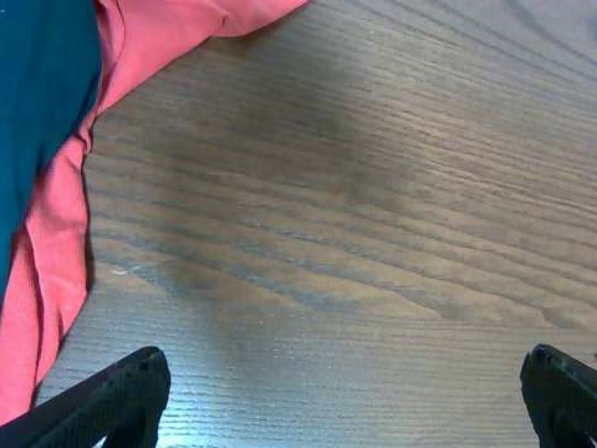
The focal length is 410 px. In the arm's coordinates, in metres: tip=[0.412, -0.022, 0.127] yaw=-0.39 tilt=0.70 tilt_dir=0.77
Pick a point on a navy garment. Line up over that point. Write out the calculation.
Navy garment: pixel (23, 42)
Spot straight below the gripper: (266, 325)
Gap right in the picture ~ -0.116 m
Gap up in the picture ~ 0.122 m
Picture right, in the arm's axes = (cos(yaw), sin(yaw)) = (cos(-0.39), sin(-0.39)) = (0.925, -0.380)
Picture up, in the arm's axes = (-sin(yaw), cos(yaw)) = (0.380, 0.925)
Move = gap right * picture right + gap up * picture up = -0.116 * (0.925, -0.380) + 0.122 * (0.380, 0.925) = (-0.061, 0.157) m
Target = tip + move = (0.412, -0.022) + (-0.061, 0.157) = (0.351, 0.135) m
Distance to move = sqrt((-0.061)**2 + 0.157**2) = 0.168 m
Lined up already (within 0.02 m)? 0.168 >= 0.02, so no
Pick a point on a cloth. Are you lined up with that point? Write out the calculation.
Cloth: pixel (152, 30)
Spot straight below the gripper: (266, 325)
Gap right in the picture ~ -0.069 m
Gap up in the picture ~ 0.153 m
Picture right, in the arm's axes = (cos(yaw), sin(yaw)) = (cos(-0.39), sin(-0.39)) = (0.925, -0.380)
Picture up, in the arm's axes = (-sin(yaw), cos(yaw)) = (0.380, 0.925)
Move = gap right * picture right + gap up * picture up = -0.069 * (0.925, -0.380) + 0.153 * (0.380, 0.925) = (-0.006, 0.168) m
Target = tip + move = (0.412, -0.022) + (-0.006, 0.168) = (0.406, 0.146) m
Distance to move = sqrt((-0.006)**2 + 0.168**2) = 0.168 m
Lined up (within 0.02 m)? 0.168 >= 0.02, so no
